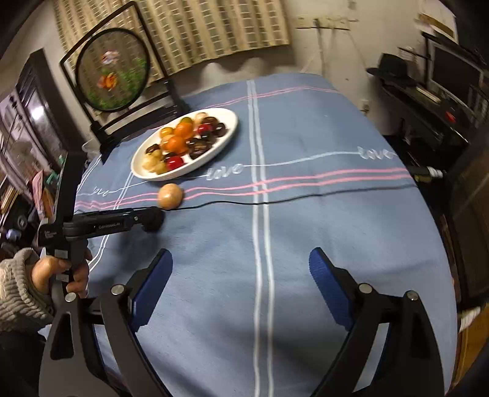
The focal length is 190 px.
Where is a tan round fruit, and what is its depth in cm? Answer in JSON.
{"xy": [170, 194], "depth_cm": 27.9}
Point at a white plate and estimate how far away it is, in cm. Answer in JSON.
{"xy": [226, 116], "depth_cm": 39.8}
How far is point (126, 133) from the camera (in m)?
0.551
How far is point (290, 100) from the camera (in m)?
0.394
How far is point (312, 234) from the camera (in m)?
0.193
